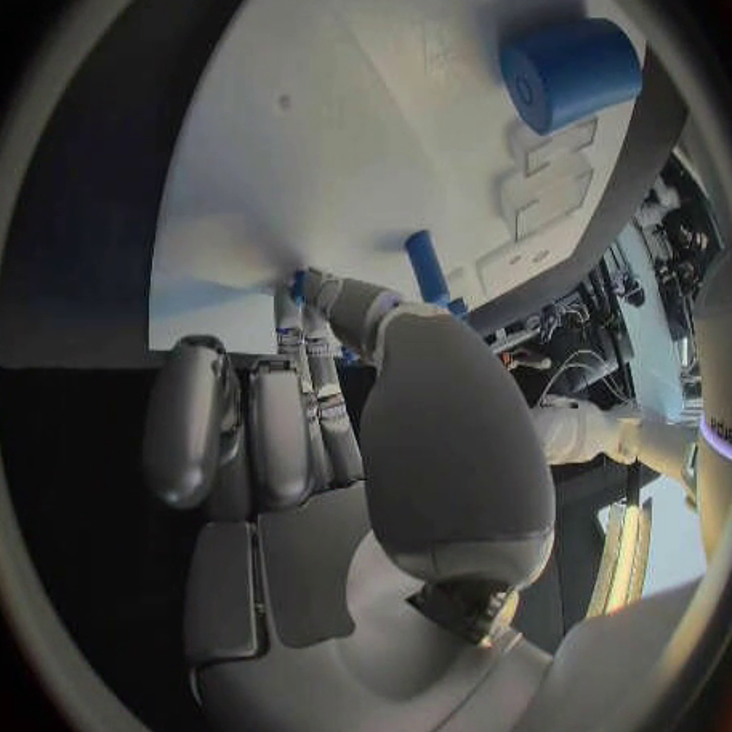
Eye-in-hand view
What's the distance to the spot at pixel column 261, row 157 from the camera position? [m] Round it. 0.07 meters
From where the camera stands, is the spot at pixel column 245, row 191 or the spot at pixel column 441, row 229 closer? The spot at pixel column 245, row 191
the spot at pixel column 506, row 157 further than 0.05 meters from cam
Reply YES or NO. YES
Which of the two, the spot at pixel column 553, row 319 or the spot at pixel column 406, row 282, is further from the camera? The spot at pixel column 553, row 319
Roughly how far is the spot at pixel column 441, row 229 from the spot at pixel column 261, row 157 in the actual scene? [m] Round it. 0.12 meters
